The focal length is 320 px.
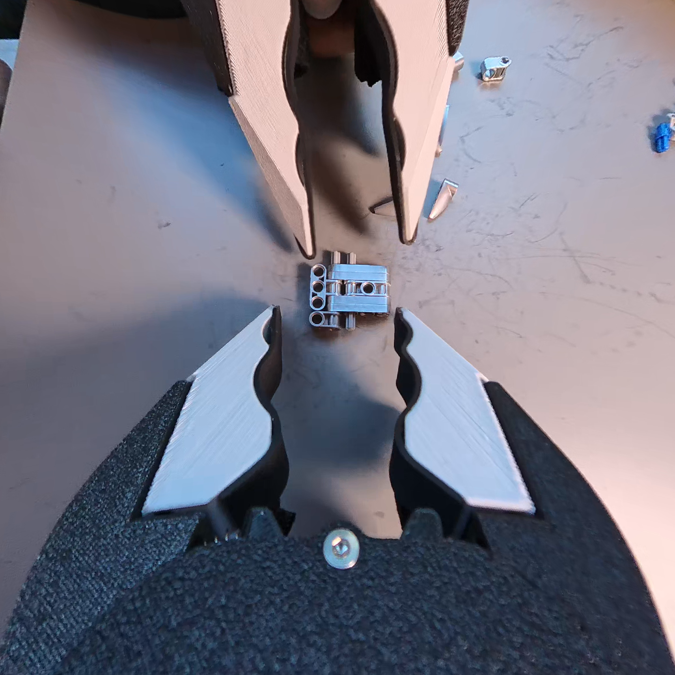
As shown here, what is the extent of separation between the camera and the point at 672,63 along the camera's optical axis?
0.656 ft

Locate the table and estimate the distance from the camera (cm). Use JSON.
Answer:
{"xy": [127, 212], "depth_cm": 16.7}

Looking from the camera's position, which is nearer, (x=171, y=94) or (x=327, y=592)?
(x=327, y=592)

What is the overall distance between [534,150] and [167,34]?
225 millimetres

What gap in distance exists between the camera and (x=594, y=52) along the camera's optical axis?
0.658 ft

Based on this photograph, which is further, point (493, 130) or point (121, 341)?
point (493, 130)

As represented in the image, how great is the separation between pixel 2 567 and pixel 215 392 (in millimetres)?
135

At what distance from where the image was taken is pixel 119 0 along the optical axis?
192 mm

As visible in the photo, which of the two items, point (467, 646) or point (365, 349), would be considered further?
point (365, 349)

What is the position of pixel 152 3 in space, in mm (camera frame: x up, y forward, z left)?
(192, 191, 107)

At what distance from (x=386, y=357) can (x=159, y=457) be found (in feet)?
0.35

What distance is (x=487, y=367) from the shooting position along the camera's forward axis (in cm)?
15.3

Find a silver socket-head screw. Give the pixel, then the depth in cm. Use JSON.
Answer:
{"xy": [341, 548], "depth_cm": 5.5}

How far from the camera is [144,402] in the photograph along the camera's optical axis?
0.15 metres

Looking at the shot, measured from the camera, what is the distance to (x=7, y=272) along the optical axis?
0.518 ft

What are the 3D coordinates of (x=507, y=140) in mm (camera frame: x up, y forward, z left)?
(112, 184, -98)

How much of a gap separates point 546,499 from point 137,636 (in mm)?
72

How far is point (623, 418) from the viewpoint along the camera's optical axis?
14.9 cm

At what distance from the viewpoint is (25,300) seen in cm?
15.5
